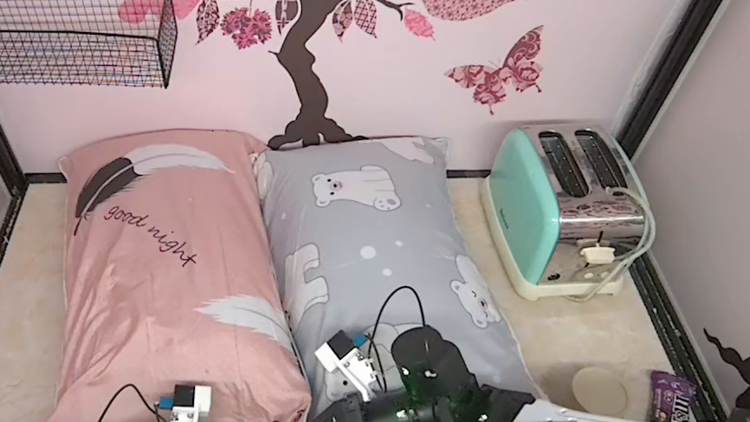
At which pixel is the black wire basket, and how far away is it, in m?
(46, 23), 0.978 m
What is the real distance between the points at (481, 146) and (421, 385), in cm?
70.5
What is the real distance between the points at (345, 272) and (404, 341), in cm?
23.0
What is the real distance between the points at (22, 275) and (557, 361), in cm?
90.1
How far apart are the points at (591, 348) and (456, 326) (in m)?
0.299
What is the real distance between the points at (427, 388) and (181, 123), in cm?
74.2
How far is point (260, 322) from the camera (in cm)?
87.4
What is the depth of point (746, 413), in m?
0.478
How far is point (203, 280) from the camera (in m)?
0.896
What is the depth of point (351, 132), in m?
1.233
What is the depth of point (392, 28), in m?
1.058
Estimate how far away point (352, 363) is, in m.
0.758
